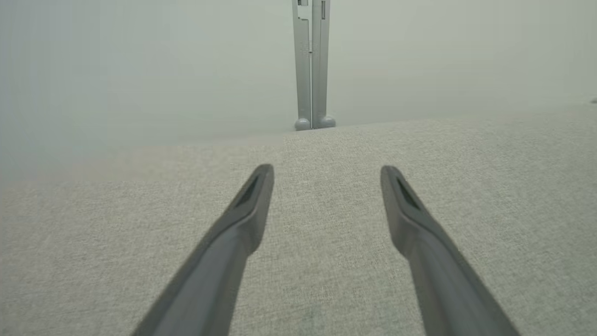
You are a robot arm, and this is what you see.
Of the two, point (517, 96) and point (312, 276), which is closest to the camera?
=> point (312, 276)
Depth reading at point (492, 280)? I need it in meters.
=> 0.17 m
Where along the depth axis is point (154, 231), counting from the camera? I need it in meters.
=> 0.23 m
Give the range difference of point (53, 86) relative to point (409, 151). I need it in meters.
=> 0.25 m
Range to point (299, 109)? I need it in meters.
=> 0.66 m
